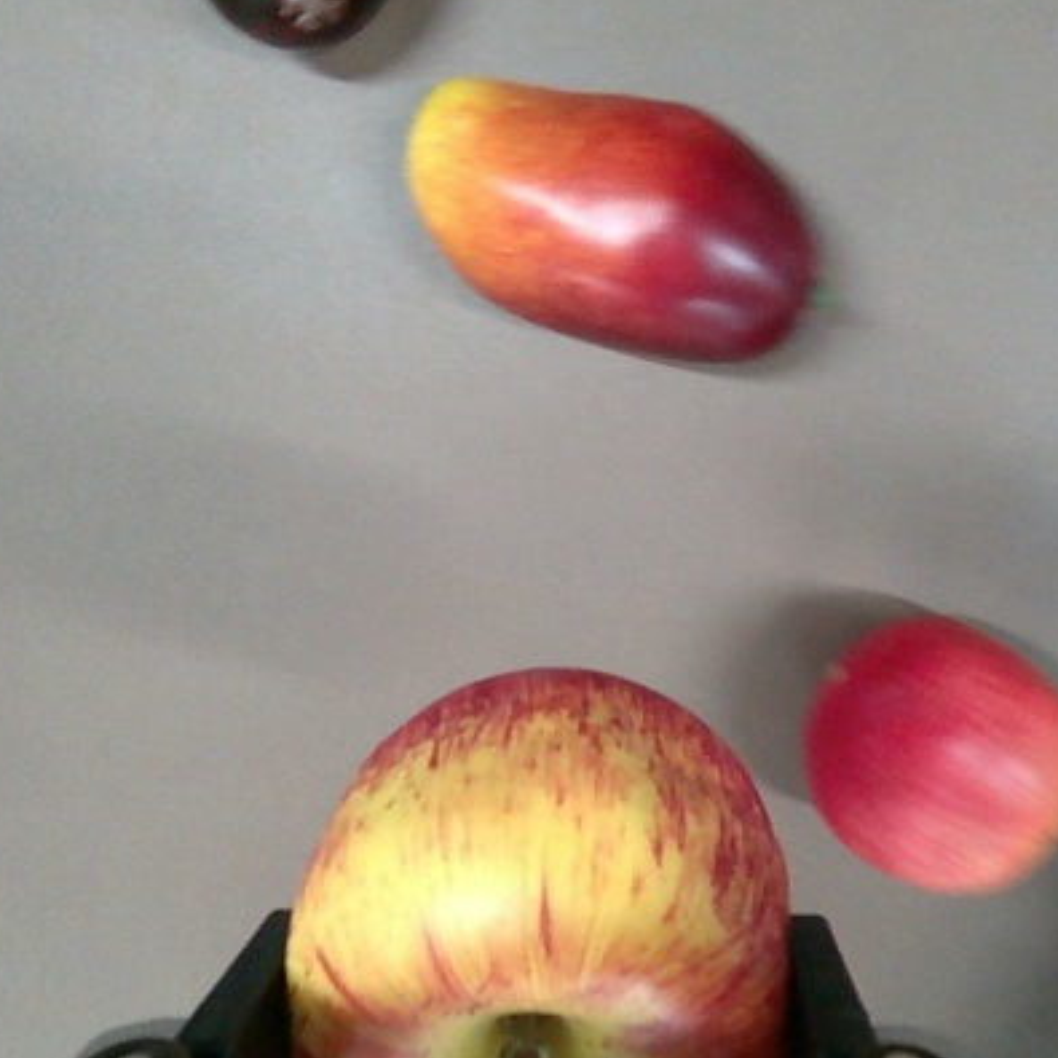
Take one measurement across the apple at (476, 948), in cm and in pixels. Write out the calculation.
Physical size ≈ 6.2 cm
Endpoints: (287, 948), (786, 948)
Apparent size = 786 − 287 = 499 px
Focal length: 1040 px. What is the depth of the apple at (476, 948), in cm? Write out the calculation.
Distance = focal length × physical size / apparent size = 1040 × 6.2 / 499 = 12.9 cm
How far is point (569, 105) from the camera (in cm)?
27.4
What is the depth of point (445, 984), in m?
0.119
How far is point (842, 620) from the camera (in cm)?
33.9
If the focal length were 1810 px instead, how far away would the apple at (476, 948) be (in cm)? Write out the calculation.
Distance = focal length × physical size / apparent size = 1810 × 6.2 / 499 = 22.5 cm
